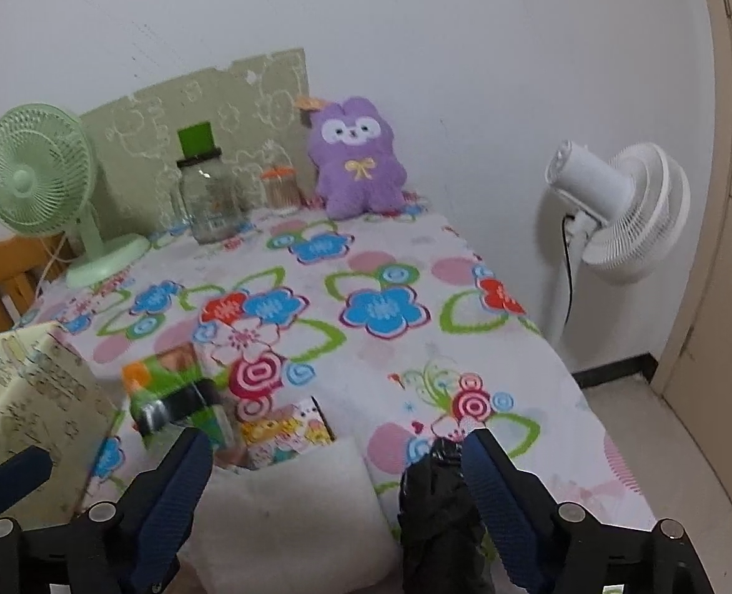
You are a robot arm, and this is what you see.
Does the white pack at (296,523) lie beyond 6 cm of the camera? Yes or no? yes
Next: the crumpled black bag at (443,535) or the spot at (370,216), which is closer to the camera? the crumpled black bag at (443,535)
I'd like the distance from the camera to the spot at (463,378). approx. 26.7 cm
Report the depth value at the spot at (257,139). approx. 62.9 cm
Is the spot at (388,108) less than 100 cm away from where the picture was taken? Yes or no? yes
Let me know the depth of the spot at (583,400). approx. 23.4 cm
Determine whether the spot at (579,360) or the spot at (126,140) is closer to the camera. the spot at (126,140)
